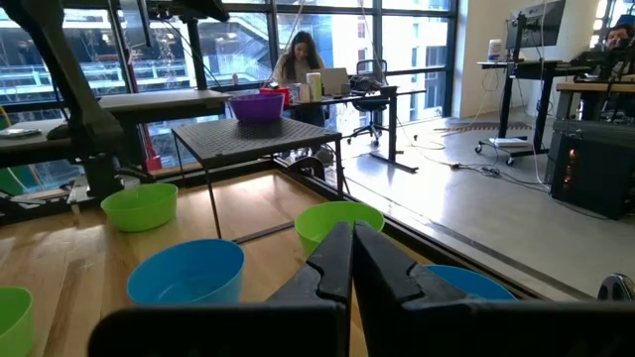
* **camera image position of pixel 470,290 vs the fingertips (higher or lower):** Lower.
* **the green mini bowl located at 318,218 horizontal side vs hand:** Left.
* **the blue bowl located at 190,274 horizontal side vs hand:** Left.
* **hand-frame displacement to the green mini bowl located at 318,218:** 17 mm left, 166 mm down, 332 mm forward.
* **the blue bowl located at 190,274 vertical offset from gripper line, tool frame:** 192 mm down.
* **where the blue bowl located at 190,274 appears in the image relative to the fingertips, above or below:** Below.
